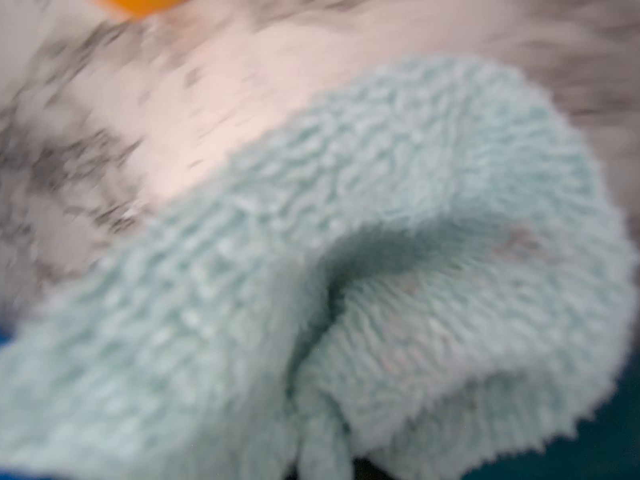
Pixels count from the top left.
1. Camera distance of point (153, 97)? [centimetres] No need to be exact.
14
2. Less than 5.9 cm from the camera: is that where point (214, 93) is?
no
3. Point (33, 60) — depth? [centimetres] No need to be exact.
16
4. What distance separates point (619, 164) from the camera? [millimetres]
90
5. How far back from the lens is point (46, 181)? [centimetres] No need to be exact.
17
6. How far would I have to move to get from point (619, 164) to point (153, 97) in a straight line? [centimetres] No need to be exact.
20
